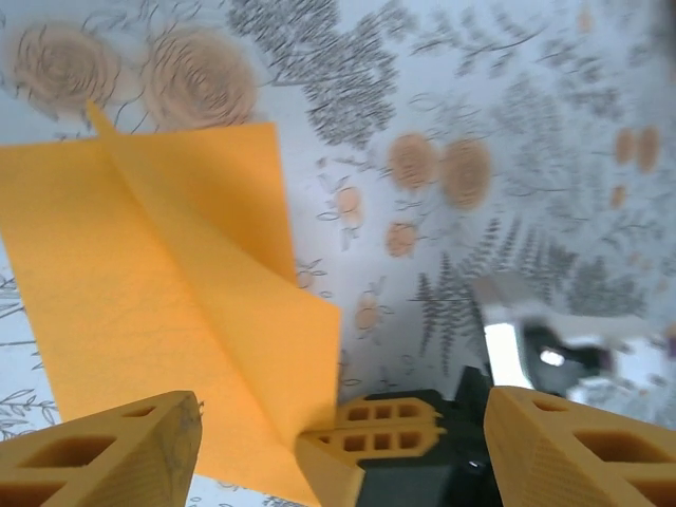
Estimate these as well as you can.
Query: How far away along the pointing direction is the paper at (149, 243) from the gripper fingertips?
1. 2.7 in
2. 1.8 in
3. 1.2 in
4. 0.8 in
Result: 1. 2.7 in
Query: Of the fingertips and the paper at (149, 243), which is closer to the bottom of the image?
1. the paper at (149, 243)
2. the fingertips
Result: 2. the fingertips
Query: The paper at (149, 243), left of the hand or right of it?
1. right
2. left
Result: 2. left
